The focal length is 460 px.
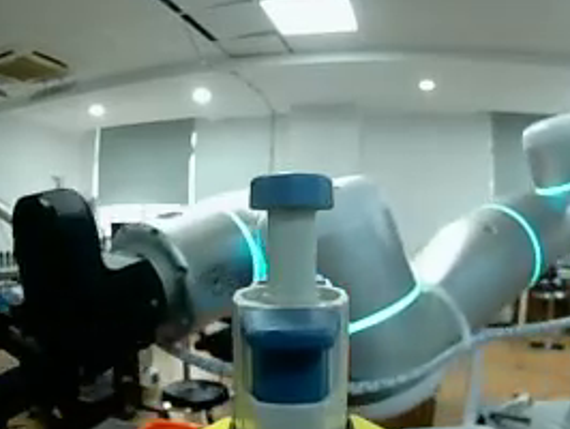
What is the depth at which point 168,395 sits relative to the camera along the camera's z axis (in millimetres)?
1896

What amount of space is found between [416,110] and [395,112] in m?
0.260

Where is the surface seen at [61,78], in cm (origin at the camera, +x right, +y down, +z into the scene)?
(-225.7, -141.8, 408.4)

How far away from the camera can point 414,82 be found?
419.4 centimetres

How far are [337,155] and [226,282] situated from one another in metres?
5.070

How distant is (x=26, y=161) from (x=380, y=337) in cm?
590.9

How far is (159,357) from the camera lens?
11.334 feet

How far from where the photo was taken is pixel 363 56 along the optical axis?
11.930 feet

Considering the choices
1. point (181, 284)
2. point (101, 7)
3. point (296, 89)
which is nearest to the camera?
point (181, 284)

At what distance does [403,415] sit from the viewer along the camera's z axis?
6.834 feet

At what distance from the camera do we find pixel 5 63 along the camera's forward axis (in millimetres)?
3411

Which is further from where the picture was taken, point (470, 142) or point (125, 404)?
point (470, 142)

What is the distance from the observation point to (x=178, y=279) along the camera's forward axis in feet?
0.992

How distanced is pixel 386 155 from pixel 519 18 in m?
2.666

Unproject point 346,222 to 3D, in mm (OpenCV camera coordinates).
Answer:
(40, 5, 299)

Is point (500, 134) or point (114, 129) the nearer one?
point (500, 134)

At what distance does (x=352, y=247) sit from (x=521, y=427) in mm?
2264

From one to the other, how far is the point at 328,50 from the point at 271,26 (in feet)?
2.099

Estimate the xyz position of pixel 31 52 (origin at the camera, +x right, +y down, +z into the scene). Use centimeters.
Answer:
(-218.7, -144.6, 333.4)

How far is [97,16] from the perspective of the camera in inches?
112.73

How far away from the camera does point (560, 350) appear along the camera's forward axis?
11.907 ft

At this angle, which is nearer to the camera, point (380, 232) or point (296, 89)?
point (380, 232)

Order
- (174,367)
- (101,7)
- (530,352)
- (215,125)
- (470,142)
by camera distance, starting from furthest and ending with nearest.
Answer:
(215,125)
(470,142)
(530,352)
(174,367)
(101,7)
